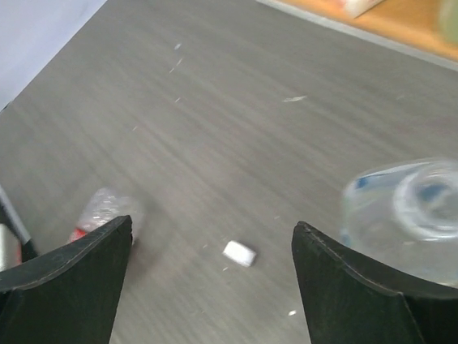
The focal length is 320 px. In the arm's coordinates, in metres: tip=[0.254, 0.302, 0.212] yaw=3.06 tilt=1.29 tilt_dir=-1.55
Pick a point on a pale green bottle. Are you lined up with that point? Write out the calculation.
Pale green bottle: pixel (456, 11)
Where the gripper would land if lowered vertically: (278, 277)
Gap right in the picture ≈ 0.192 m
Gap up in the picture ≈ 0.227 m
Picture right, in the arm's axes = (cos(yaw), sin(yaw)) = (cos(3.06), sin(3.06)) = (-0.997, 0.082)
Picture up, in the arm's axes = (-sin(yaw), cos(yaw)) = (-0.082, -0.997)
Move = gap right * picture right + gap up * picture up = 0.192 * (-0.997, 0.082) + 0.227 * (-0.082, -0.997) = (-0.210, -0.211) m
New position = tip + move = (0.254, 0.302) + (-0.210, -0.211) = (0.044, 0.091) m
Distance to move = sqrt((-0.210)^2 + (-0.211)^2) = 0.298 m
Lined up (within 0.02 m)? 0.298 >= 0.02, so no
